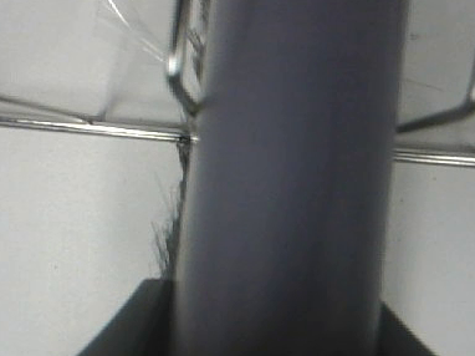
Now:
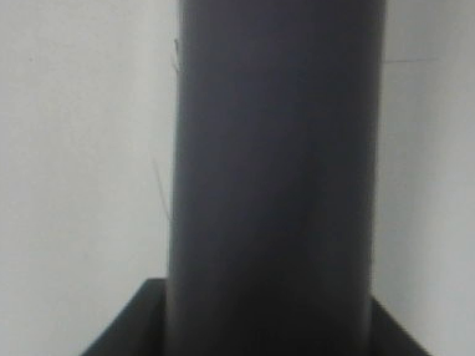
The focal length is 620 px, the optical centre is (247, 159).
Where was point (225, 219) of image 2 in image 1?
moved
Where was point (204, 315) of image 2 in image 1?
moved
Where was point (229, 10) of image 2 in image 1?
moved
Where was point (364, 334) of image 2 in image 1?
on the gripper
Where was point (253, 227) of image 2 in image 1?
moved
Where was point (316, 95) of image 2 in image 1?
moved
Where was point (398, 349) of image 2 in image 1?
on the gripper
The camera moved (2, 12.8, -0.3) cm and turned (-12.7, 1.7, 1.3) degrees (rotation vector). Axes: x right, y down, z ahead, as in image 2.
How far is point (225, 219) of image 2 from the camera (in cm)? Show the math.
In image 1: it moved, so can't triangulate
Depth by eye ≈ 8.4 cm
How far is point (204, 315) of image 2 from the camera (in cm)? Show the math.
In image 1: it moved, so can't triangulate
Depth by eye ≈ 8.6 cm
